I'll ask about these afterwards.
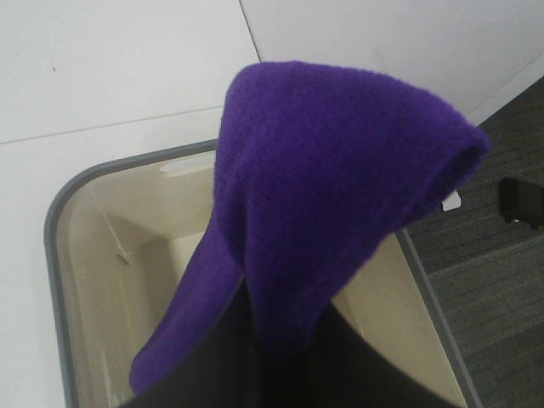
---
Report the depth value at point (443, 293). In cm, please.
144.7 centimeters
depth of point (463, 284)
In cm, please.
147.3 centimeters
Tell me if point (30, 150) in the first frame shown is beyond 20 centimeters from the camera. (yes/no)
yes
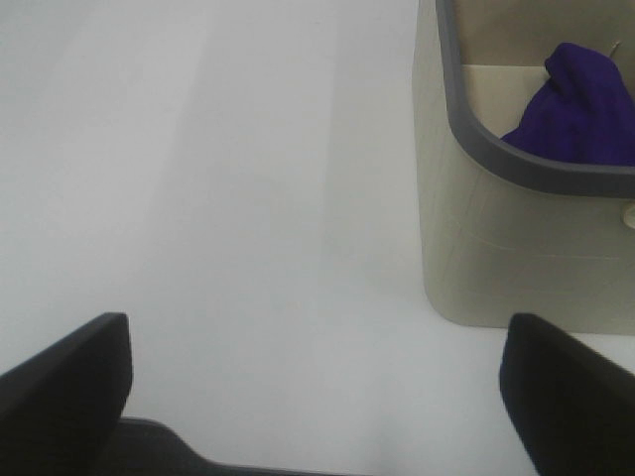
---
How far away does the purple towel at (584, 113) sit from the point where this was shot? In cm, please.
43.9 centimeters
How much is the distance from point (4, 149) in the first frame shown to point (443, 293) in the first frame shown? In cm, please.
136.0 centimeters
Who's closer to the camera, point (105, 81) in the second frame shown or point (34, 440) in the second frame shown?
point (34, 440) in the second frame shown
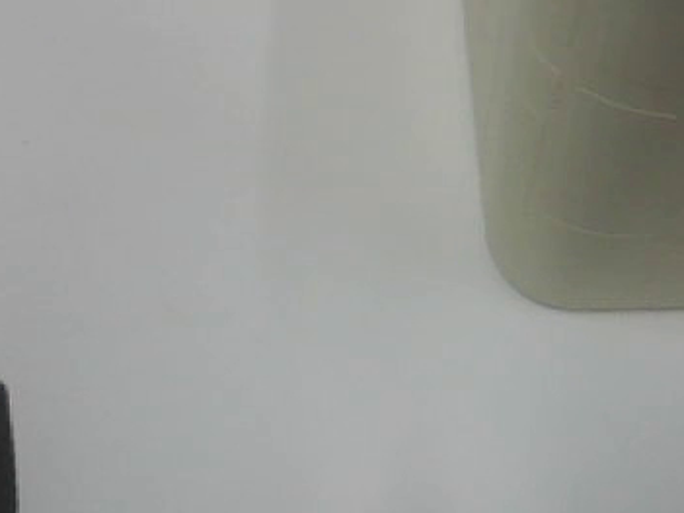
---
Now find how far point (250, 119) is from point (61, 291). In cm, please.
10.4 centimeters
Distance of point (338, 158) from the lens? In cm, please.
39.8 centimeters
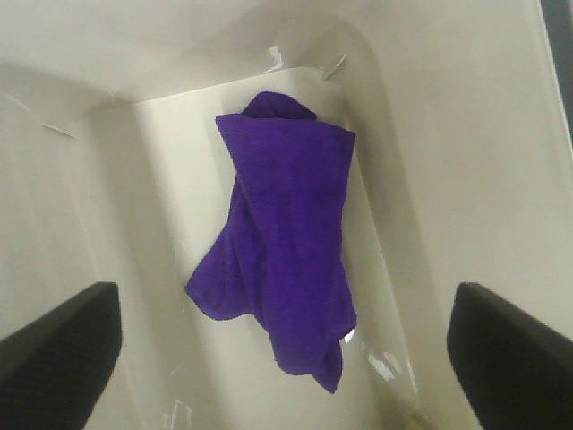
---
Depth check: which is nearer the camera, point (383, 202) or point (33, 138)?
point (33, 138)
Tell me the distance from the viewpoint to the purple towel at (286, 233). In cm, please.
28.2 centimeters
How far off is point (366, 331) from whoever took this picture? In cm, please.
35.5 centimeters
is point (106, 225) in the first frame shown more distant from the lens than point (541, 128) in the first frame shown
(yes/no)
no
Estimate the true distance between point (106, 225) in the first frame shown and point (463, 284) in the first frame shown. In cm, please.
139.9 centimeters
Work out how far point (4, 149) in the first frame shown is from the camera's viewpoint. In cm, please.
49.6 centimeters
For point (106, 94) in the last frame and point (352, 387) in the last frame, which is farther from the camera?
point (352, 387) in the last frame
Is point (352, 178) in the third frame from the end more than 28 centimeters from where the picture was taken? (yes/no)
yes
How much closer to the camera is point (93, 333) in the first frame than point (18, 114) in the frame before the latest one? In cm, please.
7.9 centimeters
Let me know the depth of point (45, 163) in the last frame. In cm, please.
28.4 centimeters
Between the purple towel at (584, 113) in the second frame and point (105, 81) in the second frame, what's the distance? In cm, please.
49.5 centimeters
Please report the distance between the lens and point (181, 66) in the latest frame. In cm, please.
28.0 centimeters
